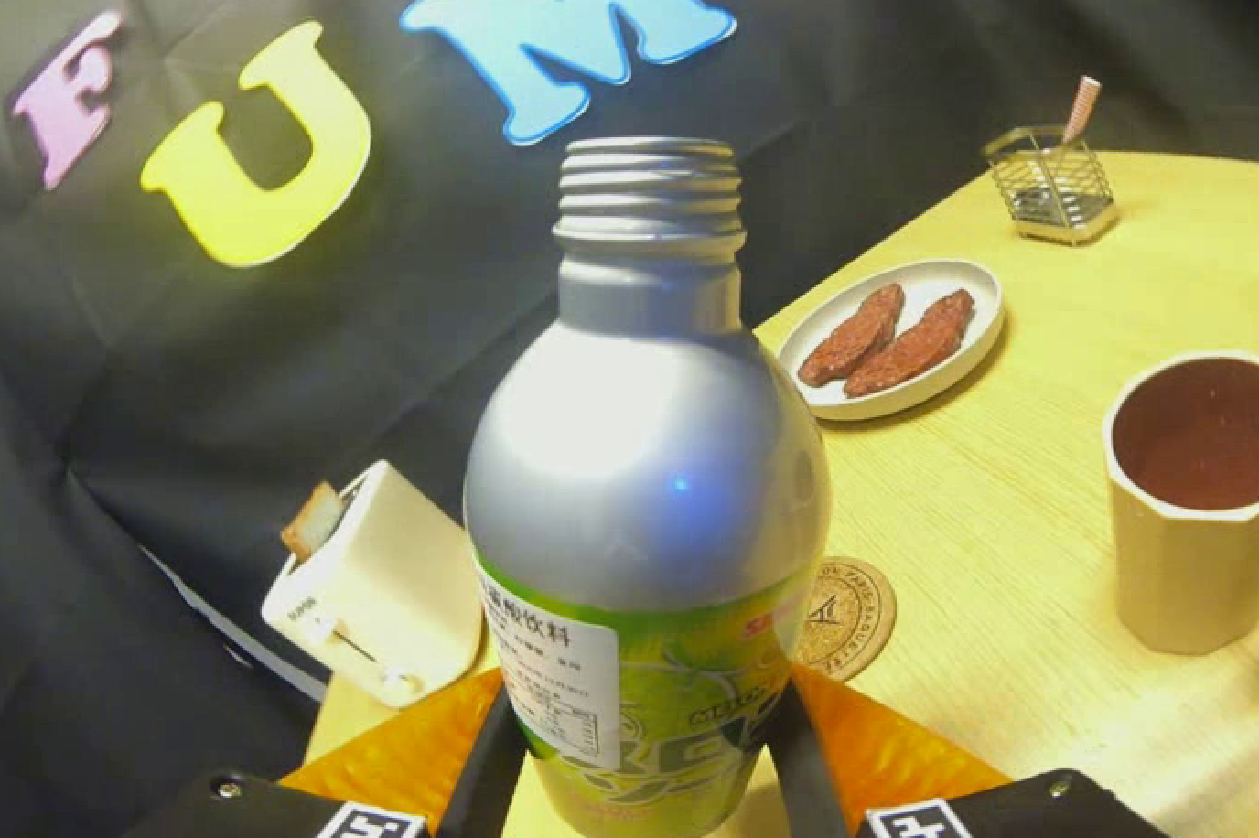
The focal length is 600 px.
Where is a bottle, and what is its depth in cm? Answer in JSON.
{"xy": [645, 483], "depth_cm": 7.7}
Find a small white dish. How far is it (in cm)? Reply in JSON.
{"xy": [930, 279], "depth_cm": 48.3}
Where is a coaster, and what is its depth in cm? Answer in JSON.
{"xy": [848, 608], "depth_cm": 28.4}
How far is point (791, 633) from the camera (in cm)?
10.0
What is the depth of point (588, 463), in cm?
7.8
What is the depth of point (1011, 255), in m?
0.46
